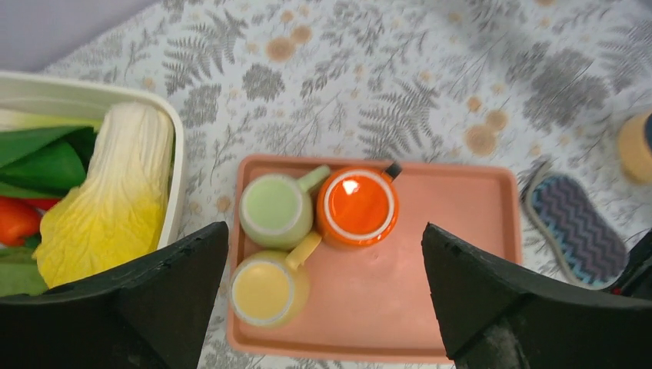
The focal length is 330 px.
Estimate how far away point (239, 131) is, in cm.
45.1
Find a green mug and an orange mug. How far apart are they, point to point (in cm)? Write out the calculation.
Green mug: at (277, 215), depth ≈ 30.8 cm
Orange mug: at (356, 207), depth ≈ 33.2 cm
Difference in the image plane ≈ 7.6 cm
Depth difference = 33.2 - 30.8 = 2.4 cm
Total distance = sqrt(difference in the image plane^2 + depth difference^2) = sqrt(7.6^2 + 2.4^2) = 8.0 cm
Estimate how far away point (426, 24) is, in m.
0.50
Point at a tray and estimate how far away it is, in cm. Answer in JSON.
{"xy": [367, 319], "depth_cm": 38.5}
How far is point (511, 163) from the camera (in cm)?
45.5
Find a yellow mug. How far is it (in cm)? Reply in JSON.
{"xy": [270, 284], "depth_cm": 29.1}
